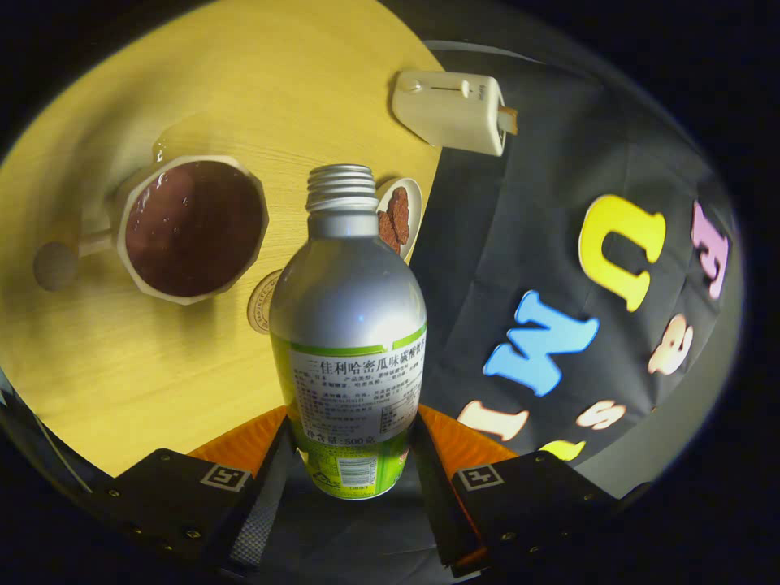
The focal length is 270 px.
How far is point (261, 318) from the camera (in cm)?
33.5
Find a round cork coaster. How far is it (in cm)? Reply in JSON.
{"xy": [262, 302], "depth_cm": 32.7}
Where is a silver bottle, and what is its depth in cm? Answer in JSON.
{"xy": [351, 325], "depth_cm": 8.1}
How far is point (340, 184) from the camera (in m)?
0.084
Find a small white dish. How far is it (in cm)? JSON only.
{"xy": [415, 204], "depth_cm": 51.6}
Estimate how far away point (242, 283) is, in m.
0.295
